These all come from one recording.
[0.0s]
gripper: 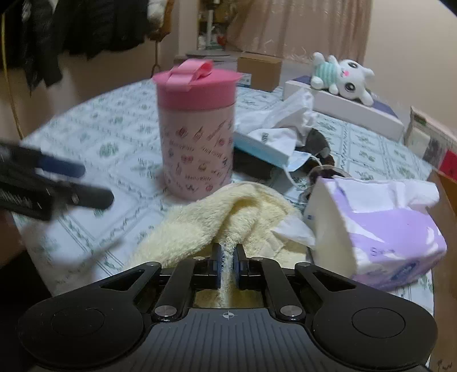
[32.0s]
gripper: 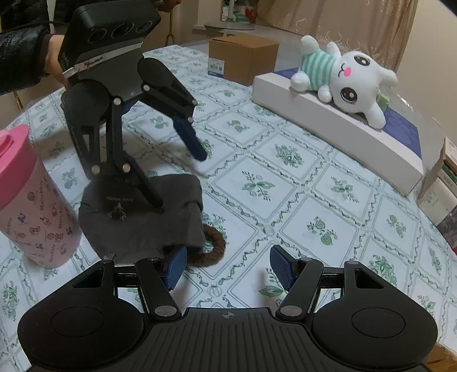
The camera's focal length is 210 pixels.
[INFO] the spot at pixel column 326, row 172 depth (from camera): 12 in
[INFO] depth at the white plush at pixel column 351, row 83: 11 in
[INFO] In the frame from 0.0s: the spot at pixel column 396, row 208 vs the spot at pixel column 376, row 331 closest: The spot at pixel column 376, row 331
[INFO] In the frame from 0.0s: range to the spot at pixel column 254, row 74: 24 in
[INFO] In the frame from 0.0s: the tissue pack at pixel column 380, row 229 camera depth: 5 in
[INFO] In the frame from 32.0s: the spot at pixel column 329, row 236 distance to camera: 9 in
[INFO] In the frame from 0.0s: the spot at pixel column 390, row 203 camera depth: 6 in
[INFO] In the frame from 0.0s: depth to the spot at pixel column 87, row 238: 7 in
